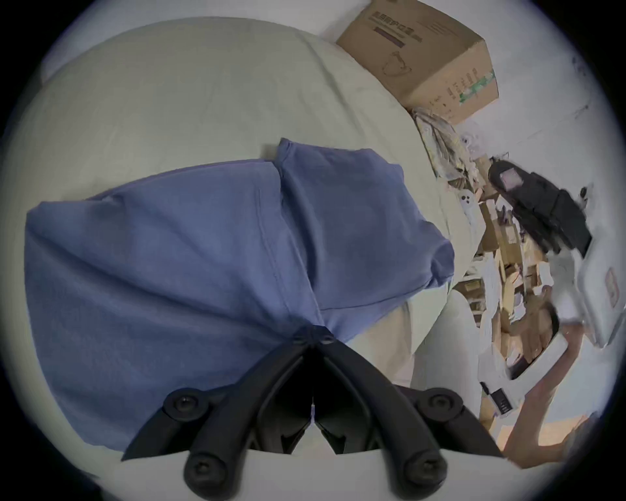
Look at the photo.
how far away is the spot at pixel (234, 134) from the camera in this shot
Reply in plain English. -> The estimated depth of the spot at pixel (234, 134) from the camera is 5.6 inches.
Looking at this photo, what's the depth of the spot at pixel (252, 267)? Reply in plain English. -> Seen from the camera, the spot at pixel (252, 267) lies at a depth of 4.7 inches.
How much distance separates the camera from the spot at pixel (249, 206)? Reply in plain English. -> The distance between the camera and the spot at pixel (249, 206) comes out to 5.0 inches.
